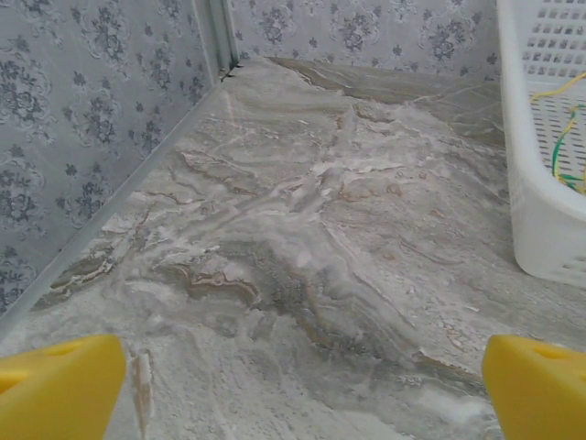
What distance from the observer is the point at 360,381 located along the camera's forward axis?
0.716 ft

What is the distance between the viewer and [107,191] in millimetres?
402

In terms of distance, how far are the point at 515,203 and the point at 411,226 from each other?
0.250ft

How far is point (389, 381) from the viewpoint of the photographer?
217 mm

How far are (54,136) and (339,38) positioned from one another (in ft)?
1.190

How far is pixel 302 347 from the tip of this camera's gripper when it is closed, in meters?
0.149

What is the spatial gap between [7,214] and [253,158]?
218 mm

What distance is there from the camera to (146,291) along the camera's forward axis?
0.882ft

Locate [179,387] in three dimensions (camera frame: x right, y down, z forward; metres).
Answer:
(-0.074, 0.104, 0.222)

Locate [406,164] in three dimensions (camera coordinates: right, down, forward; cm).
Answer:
(10.5, -5.4, 34.5)

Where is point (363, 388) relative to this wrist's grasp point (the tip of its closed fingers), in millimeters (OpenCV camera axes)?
(38, 66, 123)

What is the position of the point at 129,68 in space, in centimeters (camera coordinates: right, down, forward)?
(-18.6, -16.9, 39.5)

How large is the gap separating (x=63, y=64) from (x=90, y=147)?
80 millimetres

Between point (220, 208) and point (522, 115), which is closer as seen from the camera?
point (522, 115)

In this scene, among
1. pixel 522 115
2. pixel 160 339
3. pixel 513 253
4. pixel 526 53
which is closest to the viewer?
pixel 522 115

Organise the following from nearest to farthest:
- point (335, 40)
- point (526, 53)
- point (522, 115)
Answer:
point (522, 115) → point (526, 53) → point (335, 40)

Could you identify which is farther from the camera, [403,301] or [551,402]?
[403,301]

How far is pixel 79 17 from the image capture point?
0.326 metres

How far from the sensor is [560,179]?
31.0 cm

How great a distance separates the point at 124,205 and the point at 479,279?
30.4cm

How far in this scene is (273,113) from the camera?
0.415m

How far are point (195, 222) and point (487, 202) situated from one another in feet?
0.828

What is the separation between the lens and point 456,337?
0.762ft

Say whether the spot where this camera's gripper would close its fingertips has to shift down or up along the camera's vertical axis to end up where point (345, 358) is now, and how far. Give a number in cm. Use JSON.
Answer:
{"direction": "down", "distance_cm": 5.3}

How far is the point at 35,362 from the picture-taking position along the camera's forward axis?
0.074 m

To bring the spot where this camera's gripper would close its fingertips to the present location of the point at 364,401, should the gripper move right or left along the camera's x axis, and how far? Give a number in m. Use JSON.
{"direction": "right", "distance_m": 0.039}
